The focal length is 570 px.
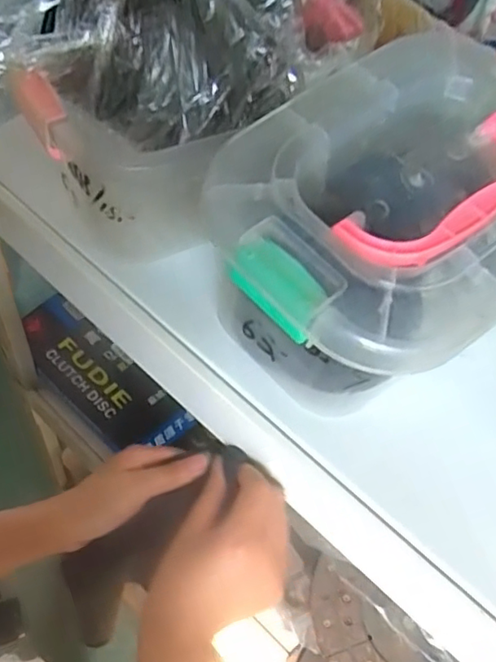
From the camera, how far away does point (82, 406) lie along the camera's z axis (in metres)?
0.71

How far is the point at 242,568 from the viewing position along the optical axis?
1.034 feet

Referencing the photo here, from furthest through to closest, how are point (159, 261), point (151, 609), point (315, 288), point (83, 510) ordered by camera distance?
1. point (159, 261)
2. point (83, 510)
3. point (151, 609)
4. point (315, 288)

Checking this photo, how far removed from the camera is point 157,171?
1.214 ft

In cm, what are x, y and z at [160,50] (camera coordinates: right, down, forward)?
(-4.9, -13.9, 32.9)

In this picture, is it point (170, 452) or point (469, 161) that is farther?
point (170, 452)

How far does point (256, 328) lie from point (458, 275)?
0.10 meters

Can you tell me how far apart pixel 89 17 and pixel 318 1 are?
15.4cm

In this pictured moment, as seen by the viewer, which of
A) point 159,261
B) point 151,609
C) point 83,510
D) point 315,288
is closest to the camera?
point 315,288

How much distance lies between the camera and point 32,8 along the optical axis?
35.0 cm

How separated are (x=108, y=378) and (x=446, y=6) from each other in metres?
0.49

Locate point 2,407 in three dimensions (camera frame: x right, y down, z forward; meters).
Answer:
(-0.715, 0.219, 1.556)

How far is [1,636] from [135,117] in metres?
0.35

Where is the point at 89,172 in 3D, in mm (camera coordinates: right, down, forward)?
(-93, -88, 344)

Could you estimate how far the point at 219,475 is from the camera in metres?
0.37

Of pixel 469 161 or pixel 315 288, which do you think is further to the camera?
pixel 469 161

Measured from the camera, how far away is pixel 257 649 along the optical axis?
1.17 meters

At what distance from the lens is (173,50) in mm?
337

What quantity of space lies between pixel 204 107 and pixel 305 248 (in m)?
0.13

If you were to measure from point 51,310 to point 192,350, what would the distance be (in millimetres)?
462

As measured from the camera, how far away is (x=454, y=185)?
1.044 ft

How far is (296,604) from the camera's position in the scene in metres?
0.58

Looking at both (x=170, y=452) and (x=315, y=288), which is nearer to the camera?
(x=315, y=288)
